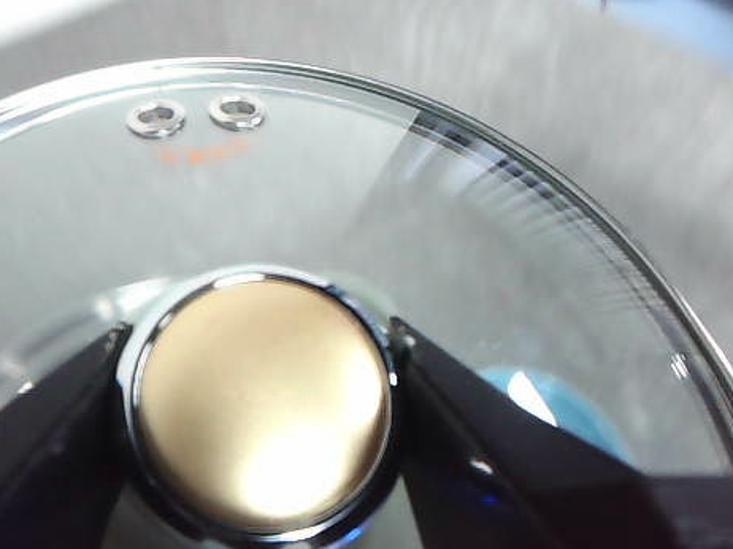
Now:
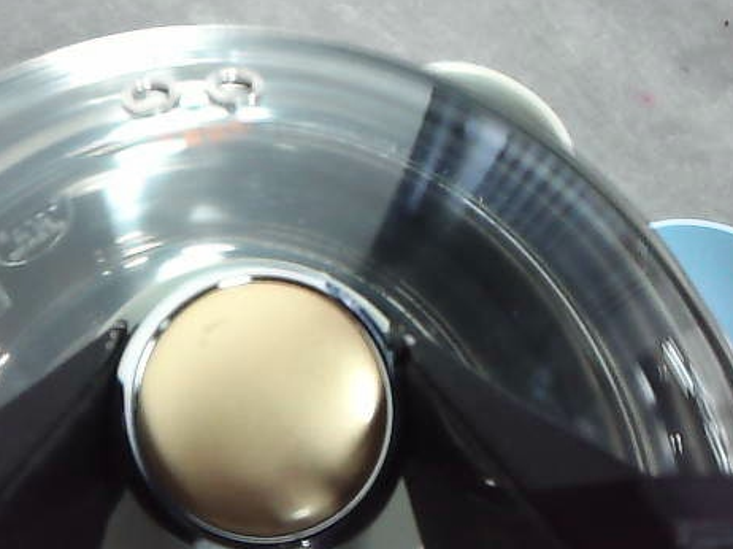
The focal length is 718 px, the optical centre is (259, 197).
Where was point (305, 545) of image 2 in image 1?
moved
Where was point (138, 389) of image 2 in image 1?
moved
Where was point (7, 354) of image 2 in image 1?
hidden
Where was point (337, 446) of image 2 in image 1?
moved
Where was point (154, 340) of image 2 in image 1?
moved
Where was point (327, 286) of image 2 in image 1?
moved
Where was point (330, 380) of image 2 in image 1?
moved
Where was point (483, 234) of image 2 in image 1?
hidden
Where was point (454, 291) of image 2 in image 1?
hidden
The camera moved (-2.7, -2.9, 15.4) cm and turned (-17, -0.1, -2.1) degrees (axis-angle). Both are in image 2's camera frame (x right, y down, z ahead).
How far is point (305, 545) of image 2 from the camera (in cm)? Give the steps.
In image 1: it moved, so can't triangulate
Depth ≈ 9.5 cm
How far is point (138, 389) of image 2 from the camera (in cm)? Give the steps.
In image 1: it moved, so can't triangulate
Depth ≈ 10.5 cm
